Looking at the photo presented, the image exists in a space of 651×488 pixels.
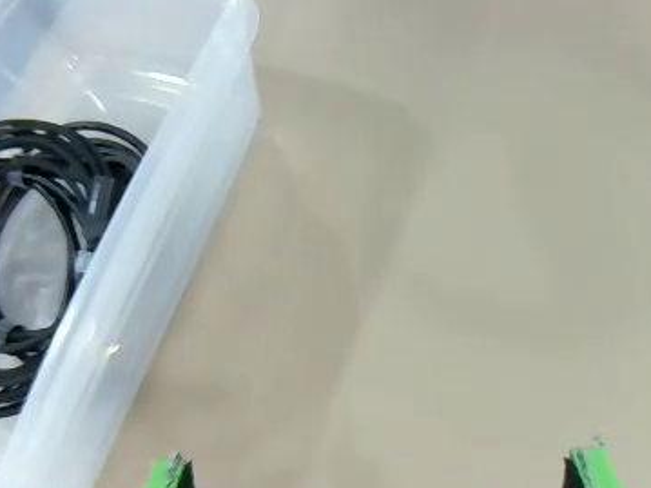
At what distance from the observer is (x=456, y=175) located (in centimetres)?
39.0

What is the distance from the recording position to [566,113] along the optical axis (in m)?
0.393

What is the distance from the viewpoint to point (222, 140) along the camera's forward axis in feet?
1.214

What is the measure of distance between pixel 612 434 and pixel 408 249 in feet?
0.510

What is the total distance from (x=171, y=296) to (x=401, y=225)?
5.53 inches

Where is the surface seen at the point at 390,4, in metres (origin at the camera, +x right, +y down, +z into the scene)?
(0.044, -0.171, 0.447)

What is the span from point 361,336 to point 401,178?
100mm

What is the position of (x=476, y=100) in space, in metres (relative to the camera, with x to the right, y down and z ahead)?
(0.095, -0.093, 0.406)

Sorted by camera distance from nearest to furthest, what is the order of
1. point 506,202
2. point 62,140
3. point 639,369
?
point 639,369, point 62,140, point 506,202

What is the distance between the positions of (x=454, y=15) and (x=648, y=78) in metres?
0.140

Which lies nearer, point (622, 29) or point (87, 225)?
point (87, 225)

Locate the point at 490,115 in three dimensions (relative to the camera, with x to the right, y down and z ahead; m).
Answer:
(0.103, -0.082, 0.401)

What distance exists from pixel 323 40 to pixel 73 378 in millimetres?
284

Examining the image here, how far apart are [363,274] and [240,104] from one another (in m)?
0.123

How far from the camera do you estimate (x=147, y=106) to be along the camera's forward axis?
439mm

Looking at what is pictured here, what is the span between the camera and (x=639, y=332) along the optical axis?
33.6cm

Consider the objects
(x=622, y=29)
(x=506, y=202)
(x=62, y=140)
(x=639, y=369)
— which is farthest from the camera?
(x=622, y=29)

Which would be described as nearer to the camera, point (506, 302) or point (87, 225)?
point (87, 225)

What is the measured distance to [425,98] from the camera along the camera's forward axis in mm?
413

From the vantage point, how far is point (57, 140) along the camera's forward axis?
1.158 ft

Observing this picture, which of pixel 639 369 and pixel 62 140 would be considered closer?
pixel 639 369

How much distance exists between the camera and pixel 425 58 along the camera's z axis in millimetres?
424

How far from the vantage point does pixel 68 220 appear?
1.159ft
